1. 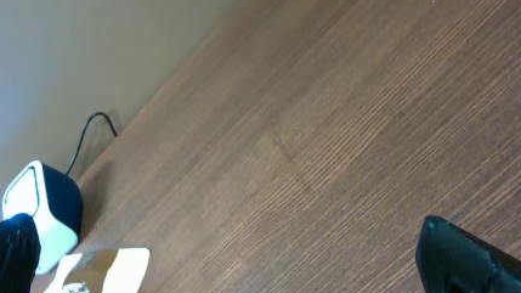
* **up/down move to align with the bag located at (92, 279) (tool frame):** 294 mm down.
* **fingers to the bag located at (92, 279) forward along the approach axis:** 229 mm.
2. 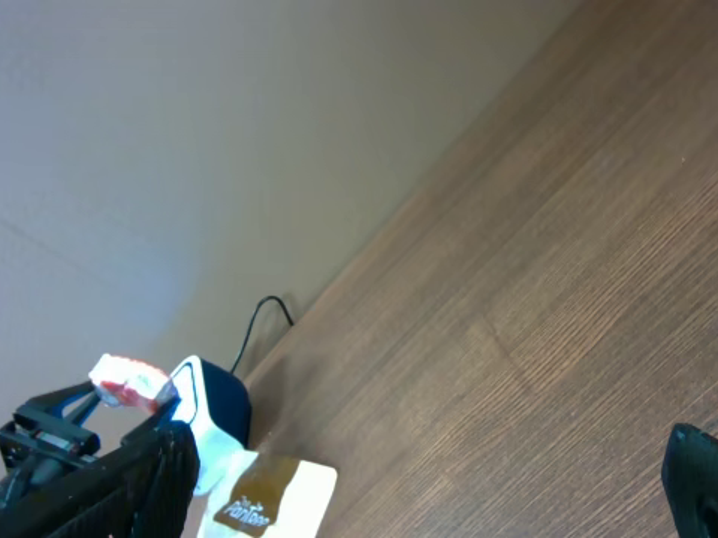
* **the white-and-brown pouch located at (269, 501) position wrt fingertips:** 131 mm left, then 262 mm down, then 202 mm forward.
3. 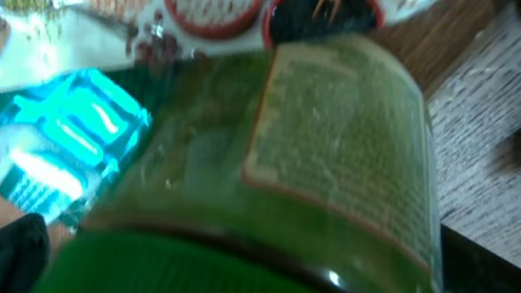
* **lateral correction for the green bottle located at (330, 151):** 17 mm right.
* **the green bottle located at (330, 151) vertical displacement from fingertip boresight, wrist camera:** 35 mm up.
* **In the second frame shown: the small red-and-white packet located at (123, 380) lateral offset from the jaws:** 279 mm left.
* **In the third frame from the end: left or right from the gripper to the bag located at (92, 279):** Left.
